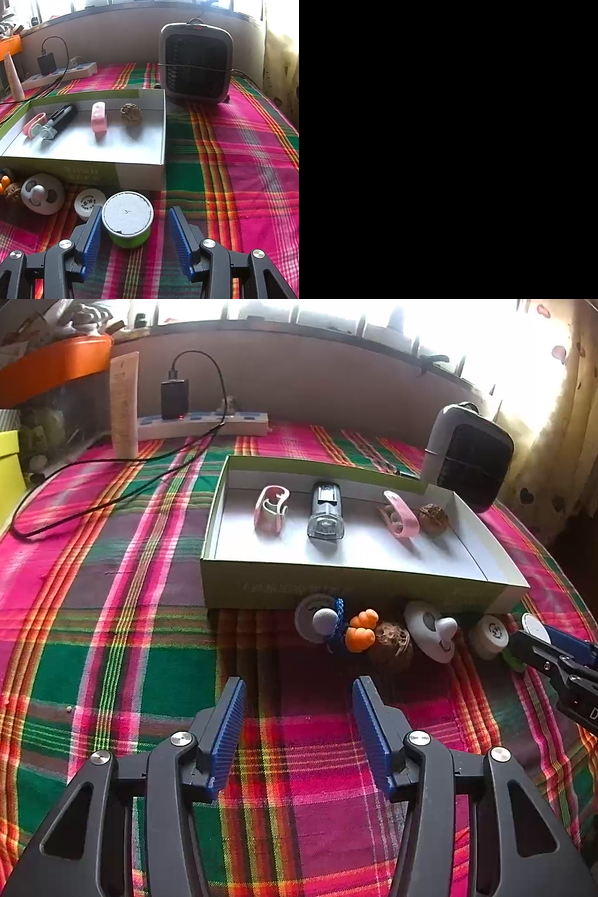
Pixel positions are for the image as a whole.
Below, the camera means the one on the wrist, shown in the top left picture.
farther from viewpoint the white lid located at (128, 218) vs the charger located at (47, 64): charger
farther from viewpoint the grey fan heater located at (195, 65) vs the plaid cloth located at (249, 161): grey fan heater
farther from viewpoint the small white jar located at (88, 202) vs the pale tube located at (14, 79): pale tube
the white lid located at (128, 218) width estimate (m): 0.033
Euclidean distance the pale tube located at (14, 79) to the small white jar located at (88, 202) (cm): 42.1
